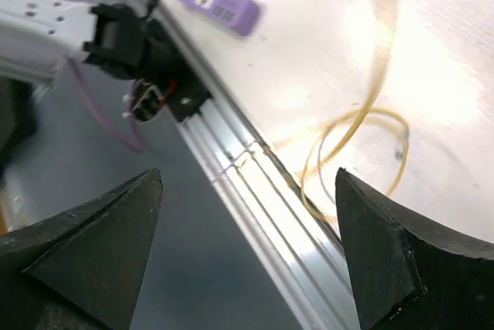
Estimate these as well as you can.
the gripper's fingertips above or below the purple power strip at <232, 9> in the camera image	below
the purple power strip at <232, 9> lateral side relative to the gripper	left
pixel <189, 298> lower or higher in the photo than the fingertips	lower
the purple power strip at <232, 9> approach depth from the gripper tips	14in
